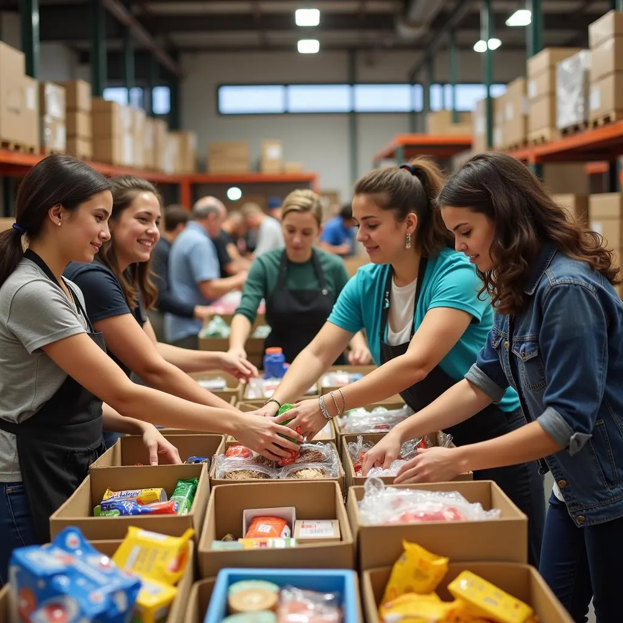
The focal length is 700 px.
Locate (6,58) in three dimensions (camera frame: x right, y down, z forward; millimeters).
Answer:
(-2125, -1765, 4910)

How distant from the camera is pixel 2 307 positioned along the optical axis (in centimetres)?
170

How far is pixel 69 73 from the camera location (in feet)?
46.2

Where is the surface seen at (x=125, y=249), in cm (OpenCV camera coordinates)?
(-67, -22, 254)

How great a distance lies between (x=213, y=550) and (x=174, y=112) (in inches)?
584

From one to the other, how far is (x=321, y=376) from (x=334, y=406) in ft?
2.25

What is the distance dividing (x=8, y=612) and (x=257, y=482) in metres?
0.62

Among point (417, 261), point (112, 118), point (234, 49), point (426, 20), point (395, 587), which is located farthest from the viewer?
point (234, 49)

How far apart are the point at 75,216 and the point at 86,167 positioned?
0.16 metres

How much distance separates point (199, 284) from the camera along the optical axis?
5.52m

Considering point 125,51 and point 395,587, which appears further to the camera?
point 125,51

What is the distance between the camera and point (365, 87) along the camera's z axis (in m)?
15.4

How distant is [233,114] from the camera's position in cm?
1544

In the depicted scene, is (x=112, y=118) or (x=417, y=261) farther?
(x=112, y=118)

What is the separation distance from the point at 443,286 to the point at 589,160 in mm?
4954

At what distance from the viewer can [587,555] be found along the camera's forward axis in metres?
1.76

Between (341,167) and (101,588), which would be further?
(341,167)

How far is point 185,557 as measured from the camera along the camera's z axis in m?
1.36

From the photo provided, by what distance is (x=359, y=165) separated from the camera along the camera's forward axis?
50.8ft

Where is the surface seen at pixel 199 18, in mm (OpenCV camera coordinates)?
(-1987, -5214, 12547)

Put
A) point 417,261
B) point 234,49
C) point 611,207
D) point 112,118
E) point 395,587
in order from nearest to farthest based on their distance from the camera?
point 395,587 < point 417,261 < point 611,207 < point 112,118 < point 234,49

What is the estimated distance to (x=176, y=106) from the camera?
49.9ft

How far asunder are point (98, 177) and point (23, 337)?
484 millimetres
